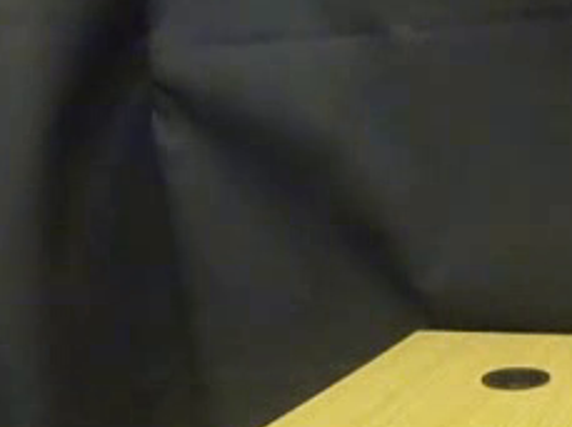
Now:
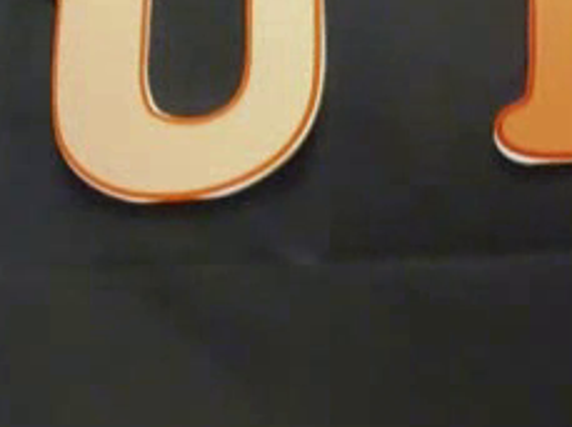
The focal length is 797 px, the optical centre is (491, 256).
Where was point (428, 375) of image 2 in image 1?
out of view
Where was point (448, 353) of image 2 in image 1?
out of view
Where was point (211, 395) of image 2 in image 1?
out of view
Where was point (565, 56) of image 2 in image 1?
out of view
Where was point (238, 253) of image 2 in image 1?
out of view
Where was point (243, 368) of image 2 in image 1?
out of view
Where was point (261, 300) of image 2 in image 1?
out of view
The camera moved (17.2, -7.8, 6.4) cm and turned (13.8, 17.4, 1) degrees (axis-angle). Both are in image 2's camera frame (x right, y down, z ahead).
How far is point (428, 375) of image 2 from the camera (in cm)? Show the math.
In image 1: out of view, so can't triangulate
Estimated depth ≈ 64.1 cm
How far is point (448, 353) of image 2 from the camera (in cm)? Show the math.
In image 1: out of view, so can't triangulate
Estimated depth ≈ 63.9 cm
